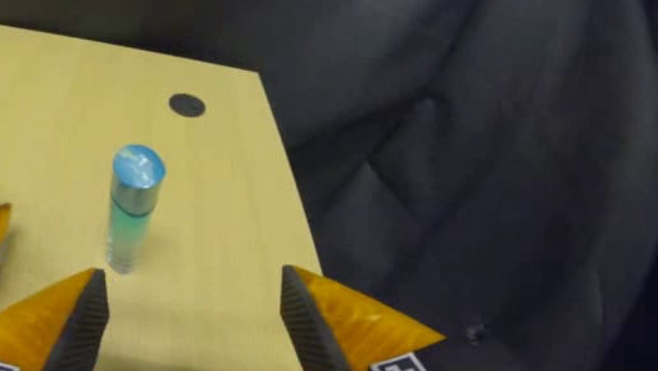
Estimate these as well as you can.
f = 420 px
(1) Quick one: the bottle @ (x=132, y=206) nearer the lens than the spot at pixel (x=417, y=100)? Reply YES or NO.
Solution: YES.
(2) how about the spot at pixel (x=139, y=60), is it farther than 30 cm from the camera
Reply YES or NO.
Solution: YES.
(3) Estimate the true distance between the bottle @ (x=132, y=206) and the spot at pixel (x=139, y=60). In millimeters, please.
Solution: 433 mm.
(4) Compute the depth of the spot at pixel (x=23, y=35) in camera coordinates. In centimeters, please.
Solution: 47.4 cm.
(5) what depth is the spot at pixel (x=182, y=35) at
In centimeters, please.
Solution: 58.9 cm.
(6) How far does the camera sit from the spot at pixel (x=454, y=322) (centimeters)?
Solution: 87.9 cm.
